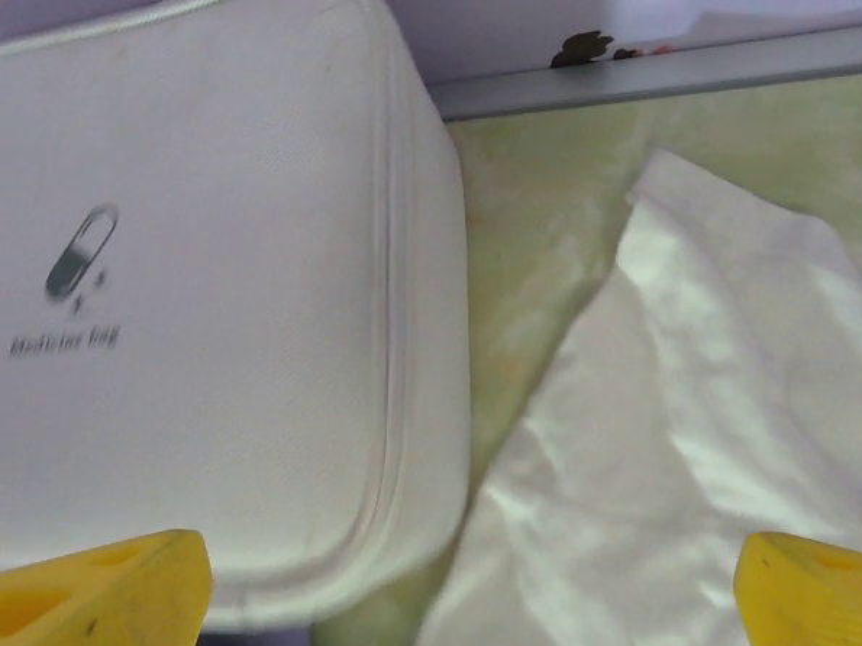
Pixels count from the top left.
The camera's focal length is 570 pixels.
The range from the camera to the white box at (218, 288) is nineteen centimetres.
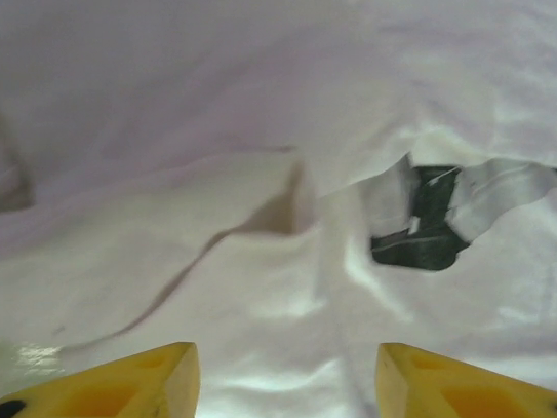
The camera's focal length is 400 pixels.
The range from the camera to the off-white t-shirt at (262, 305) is twenty centimetres.
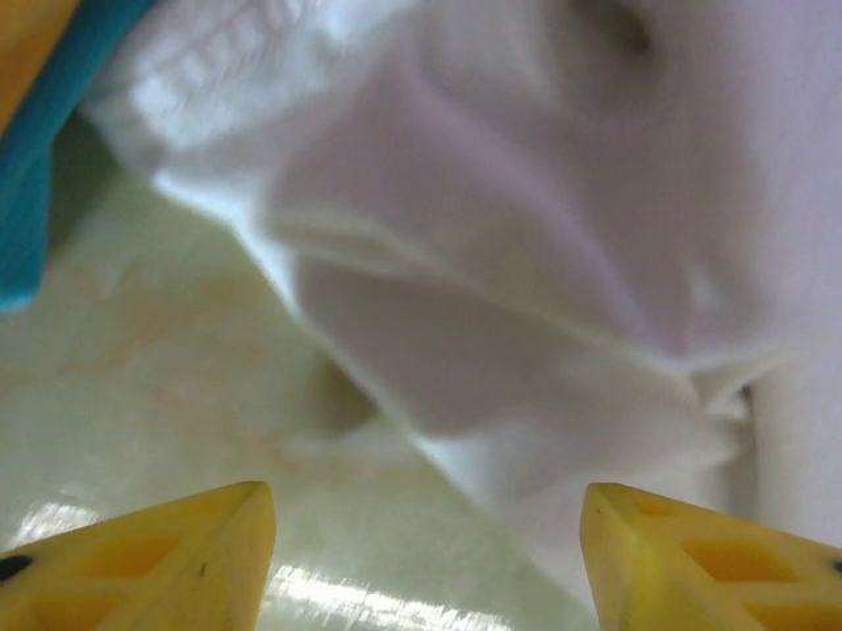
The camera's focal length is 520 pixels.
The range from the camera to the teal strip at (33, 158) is six centimetres.
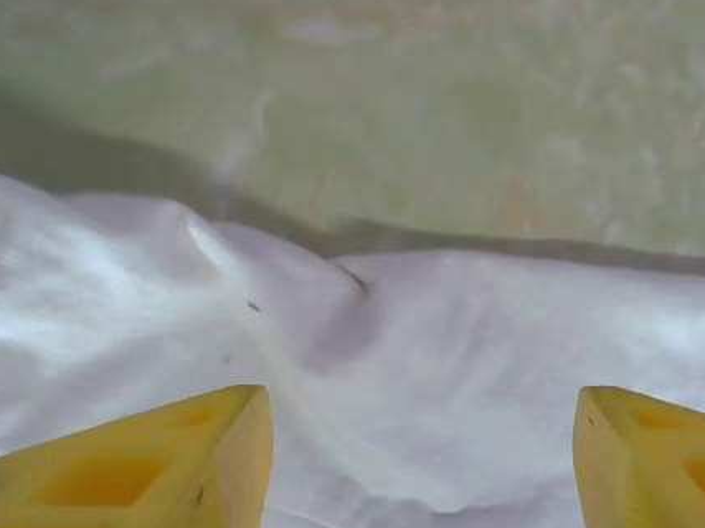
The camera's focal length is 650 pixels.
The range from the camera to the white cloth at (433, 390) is twenty-two centimetres.
